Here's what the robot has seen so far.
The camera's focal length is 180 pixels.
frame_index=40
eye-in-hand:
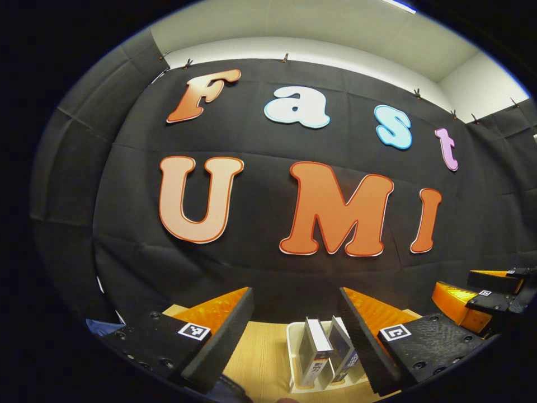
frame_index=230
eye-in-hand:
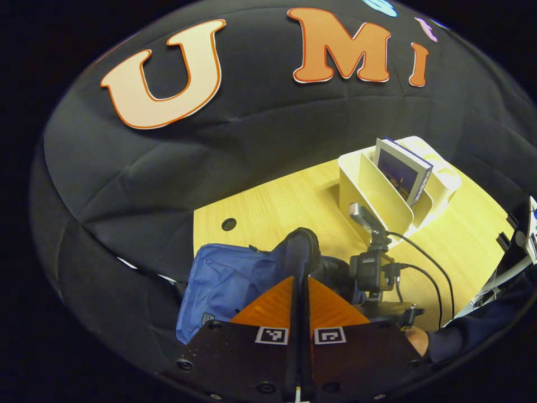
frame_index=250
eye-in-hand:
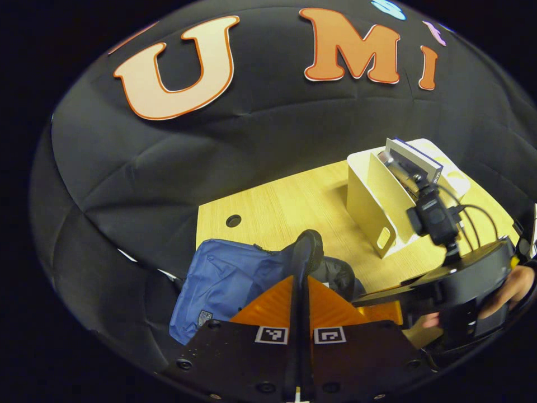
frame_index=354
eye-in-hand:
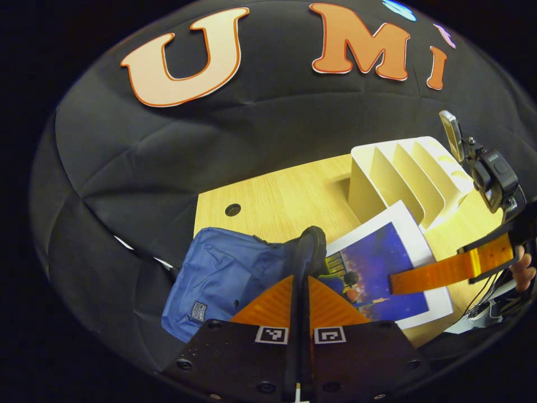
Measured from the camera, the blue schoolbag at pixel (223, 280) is 325 millimeters away.
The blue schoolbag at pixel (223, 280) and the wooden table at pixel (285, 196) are 379 millimeters apart.
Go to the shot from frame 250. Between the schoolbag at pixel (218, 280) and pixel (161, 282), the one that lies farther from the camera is pixel (161, 282).
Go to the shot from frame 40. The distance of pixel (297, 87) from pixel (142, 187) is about 790 millimeters.
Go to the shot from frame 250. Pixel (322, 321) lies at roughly 72 millimeters from the camera.
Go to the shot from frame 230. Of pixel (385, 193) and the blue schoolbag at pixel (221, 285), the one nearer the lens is the blue schoolbag at pixel (221, 285).
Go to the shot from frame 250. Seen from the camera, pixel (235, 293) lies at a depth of 318 millimeters.
